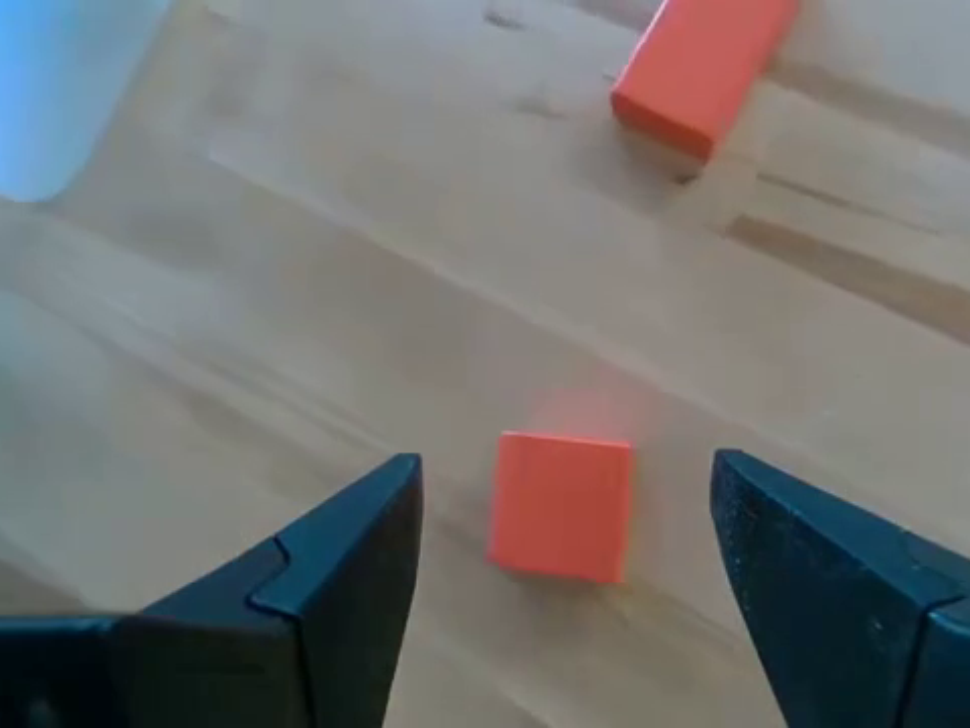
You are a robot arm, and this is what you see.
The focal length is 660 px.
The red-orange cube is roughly 3.1 centimetres across.
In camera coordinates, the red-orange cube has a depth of 14.7 centimetres.
